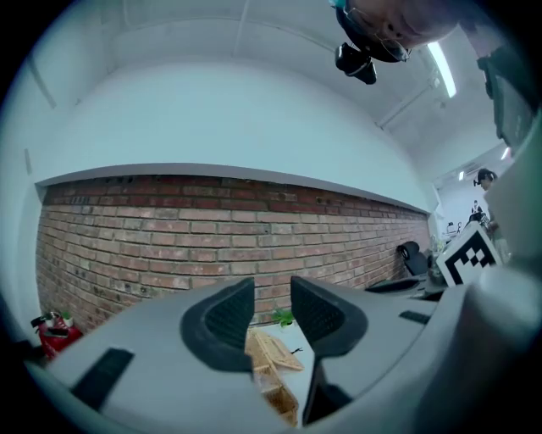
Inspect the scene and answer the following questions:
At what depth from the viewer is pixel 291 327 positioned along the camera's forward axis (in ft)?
1.314

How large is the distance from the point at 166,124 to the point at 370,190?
1229mm

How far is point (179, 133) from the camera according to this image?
1.402 ft

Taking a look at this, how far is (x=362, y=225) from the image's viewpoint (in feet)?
2.623

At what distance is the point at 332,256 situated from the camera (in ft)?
2.143

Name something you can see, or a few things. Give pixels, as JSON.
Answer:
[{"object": "box", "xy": [273, 377]}]

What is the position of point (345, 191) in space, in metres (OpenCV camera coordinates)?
(0.461, -0.156, 0.714)

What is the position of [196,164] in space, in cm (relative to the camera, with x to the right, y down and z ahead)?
(-28.5, -19.8, 43.1)

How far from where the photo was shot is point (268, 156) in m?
0.528

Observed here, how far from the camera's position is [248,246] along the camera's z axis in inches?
21.31

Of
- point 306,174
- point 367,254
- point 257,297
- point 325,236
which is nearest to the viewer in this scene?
point 257,297

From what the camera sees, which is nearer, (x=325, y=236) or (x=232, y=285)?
(x=232, y=285)

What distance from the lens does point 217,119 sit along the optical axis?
1.640 ft

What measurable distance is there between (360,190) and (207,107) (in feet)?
3.264

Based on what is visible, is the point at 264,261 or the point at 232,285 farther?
the point at 264,261

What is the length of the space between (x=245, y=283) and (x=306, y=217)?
61.1cm

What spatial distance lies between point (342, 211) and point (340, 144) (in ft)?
1.548

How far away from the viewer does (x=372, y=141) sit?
1041 millimetres
